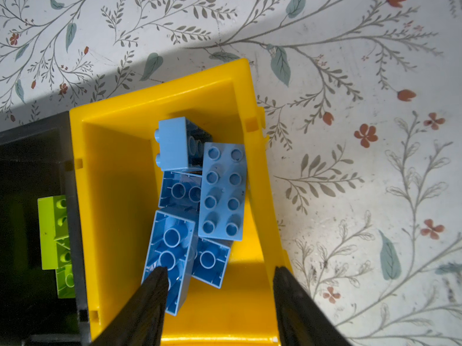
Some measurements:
Query: How far the fingers are from the blue brick at (224, 172) in millimeters? A rough figure will do.
Result: The blue brick at (224, 172) sits 65 millimetres from the gripper's fingertips.
Query: Ignoring left-right and up-down, how far ahead of the fingers along the tool axis is the yellow bin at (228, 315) in millimeters? A rough figure will do.
Result: The forward offset of the yellow bin from the gripper's fingertips along the tool axis is 26 millimetres.
Query: sideways + vertical offset from gripper axis to the yellow bin
Give it in millimeters. A rough figure will do.
Result: The sideways and vertical offset from the gripper's axis to the yellow bin is 4 millimetres right and 77 millimetres down.
